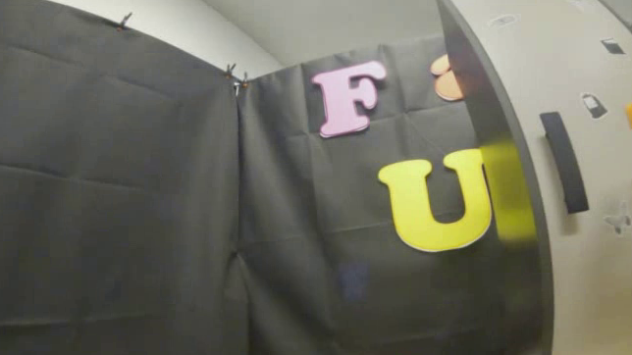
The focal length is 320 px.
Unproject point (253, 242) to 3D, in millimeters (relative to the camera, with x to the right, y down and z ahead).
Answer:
(-220, 256, 1060)

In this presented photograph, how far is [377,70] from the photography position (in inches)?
45.82

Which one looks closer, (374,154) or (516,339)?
(516,339)

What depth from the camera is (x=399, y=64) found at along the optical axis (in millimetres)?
1152

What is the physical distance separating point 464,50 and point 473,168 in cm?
47.3

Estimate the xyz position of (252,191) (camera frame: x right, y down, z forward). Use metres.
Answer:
(-0.233, 0.056, 1.137)

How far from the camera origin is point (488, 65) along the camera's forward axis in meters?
0.414

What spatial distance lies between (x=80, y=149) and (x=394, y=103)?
1.024 metres

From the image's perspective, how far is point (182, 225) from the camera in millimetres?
897

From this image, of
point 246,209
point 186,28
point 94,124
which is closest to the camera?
point 94,124

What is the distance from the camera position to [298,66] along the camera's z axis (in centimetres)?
131.9

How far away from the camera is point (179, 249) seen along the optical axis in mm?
852

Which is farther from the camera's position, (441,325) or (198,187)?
(198,187)

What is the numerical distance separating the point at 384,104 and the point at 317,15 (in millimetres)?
1694

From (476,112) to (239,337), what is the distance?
1022 mm

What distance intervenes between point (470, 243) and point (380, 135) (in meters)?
0.506

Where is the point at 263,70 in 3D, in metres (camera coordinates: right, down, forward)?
(-0.429, -1.034, 2.464)

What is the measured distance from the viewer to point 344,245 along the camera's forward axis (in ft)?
3.164

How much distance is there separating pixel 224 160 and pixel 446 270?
35.19 inches

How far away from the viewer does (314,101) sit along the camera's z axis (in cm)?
122.0

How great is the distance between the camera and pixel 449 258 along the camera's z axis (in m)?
0.823

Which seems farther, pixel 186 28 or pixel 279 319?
pixel 186 28

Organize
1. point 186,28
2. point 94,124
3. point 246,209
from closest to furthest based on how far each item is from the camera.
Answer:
point 94,124, point 246,209, point 186,28
